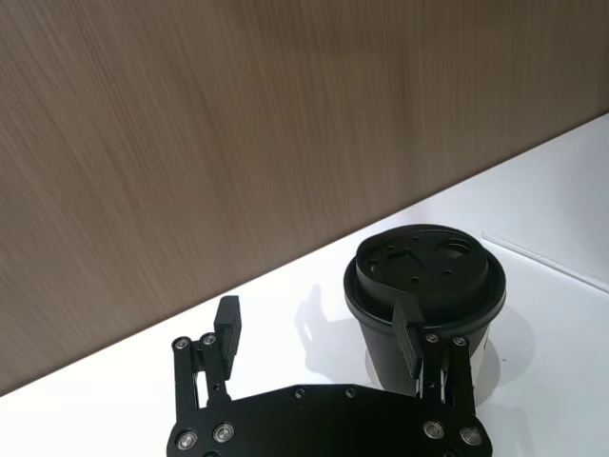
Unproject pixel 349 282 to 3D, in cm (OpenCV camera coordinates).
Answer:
(2.5, 2.7, 20.8)

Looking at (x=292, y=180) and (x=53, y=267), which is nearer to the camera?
(x=53, y=267)

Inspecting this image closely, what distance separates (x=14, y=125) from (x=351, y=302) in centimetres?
25.1

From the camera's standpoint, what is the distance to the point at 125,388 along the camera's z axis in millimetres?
321

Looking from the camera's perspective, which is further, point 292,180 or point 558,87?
point 558,87

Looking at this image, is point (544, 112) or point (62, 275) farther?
point (544, 112)

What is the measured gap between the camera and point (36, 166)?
26.6cm

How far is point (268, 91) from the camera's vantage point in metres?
0.32

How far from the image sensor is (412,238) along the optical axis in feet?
0.71

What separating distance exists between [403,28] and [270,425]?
1.202 feet

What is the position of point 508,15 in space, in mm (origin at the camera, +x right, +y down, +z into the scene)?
(219, -234, 399)

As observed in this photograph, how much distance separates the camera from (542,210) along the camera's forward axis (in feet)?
1.32

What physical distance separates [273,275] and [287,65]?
208 mm

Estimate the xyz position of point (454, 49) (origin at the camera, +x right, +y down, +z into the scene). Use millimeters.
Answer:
(155, -190, 387)

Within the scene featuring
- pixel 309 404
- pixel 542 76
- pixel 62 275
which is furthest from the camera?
pixel 542 76

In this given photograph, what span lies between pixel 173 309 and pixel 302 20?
292 mm

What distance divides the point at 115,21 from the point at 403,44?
25.0 centimetres

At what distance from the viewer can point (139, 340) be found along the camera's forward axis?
36.6cm

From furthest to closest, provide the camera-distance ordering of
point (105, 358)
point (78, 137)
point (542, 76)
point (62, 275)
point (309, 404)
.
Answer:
point (542, 76) > point (105, 358) > point (62, 275) > point (78, 137) > point (309, 404)

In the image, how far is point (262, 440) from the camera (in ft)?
0.30

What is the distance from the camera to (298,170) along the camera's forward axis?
1.201ft

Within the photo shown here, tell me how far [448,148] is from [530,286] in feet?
0.64

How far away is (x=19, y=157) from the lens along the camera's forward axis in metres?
0.26
